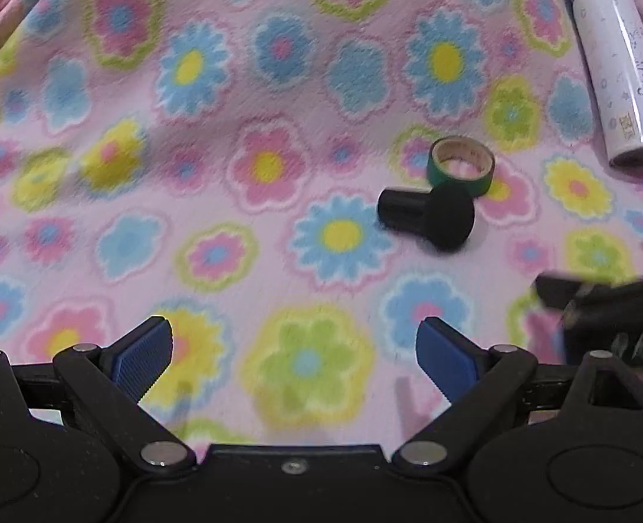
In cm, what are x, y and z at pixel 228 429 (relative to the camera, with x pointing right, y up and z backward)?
(-3.9, -7.3, -17.6)

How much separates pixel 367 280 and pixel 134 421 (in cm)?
18.1

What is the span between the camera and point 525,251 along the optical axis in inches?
9.47

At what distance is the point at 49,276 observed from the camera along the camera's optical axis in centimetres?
24.3

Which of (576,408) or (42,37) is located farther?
(42,37)

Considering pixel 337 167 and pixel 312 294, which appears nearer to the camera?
pixel 312 294

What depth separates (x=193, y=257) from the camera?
25.7 centimetres

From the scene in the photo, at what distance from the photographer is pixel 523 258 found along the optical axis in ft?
0.78

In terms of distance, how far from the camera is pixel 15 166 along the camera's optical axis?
0.28 m

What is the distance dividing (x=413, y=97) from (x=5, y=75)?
13.50 inches

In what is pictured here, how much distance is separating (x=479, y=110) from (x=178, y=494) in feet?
1.04

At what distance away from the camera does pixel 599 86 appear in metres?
0.28

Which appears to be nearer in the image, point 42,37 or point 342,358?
point 342,358

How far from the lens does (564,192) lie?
276 mm

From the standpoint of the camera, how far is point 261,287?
23.9 cm

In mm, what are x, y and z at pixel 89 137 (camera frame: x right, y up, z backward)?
(-179, 94, -297)

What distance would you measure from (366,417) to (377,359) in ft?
0.10

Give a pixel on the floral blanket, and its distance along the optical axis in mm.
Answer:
(279, 13), 272 mm
